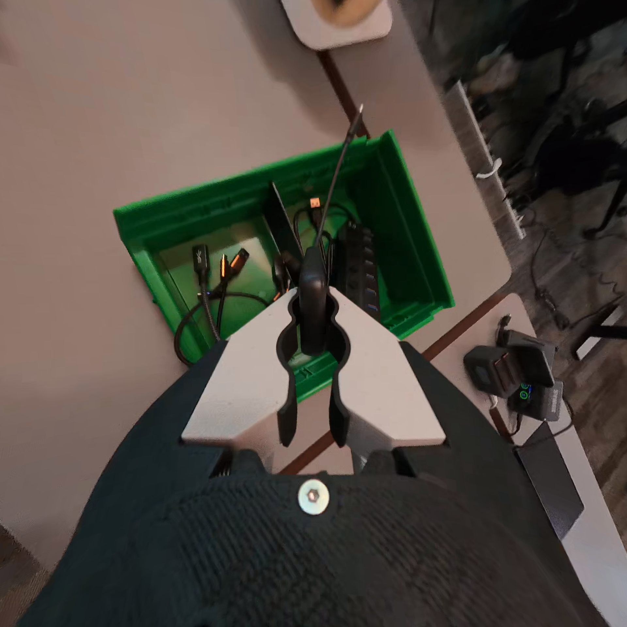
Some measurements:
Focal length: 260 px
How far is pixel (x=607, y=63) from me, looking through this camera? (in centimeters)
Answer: 172.2
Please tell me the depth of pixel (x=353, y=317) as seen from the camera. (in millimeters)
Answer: 106
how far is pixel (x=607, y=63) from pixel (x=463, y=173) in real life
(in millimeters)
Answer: 2523
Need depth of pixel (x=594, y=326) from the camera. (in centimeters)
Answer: 173.9
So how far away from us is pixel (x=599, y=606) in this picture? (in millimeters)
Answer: 599
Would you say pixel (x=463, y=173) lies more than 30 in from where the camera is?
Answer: No.
